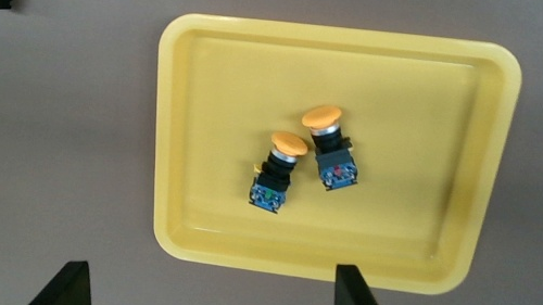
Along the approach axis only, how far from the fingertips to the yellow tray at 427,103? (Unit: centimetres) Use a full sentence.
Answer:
The forward distance from the fingertips along the gripper's axis to the yellow tray at 427,103 is 25.6 cm.
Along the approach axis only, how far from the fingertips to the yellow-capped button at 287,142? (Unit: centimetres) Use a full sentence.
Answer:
The forward distance from the fingertips along the gripper's axis to the yellow-capped button at 287,142 is 25.1 cm.
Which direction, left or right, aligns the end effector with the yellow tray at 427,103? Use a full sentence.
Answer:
To center on the yellow tray at 427,103, the arm must translate right.
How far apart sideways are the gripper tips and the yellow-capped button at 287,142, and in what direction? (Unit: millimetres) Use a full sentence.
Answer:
The lateral shift required before the jaws line up with the yellow-capped button at 287,142 is 54 mm to the right.
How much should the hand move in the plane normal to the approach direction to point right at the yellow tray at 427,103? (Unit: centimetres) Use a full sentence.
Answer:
Aligning the claw with the yellow tray at 427,103 in the end effector's frame takes 19.4 cm to the right and 4.9 cm up.
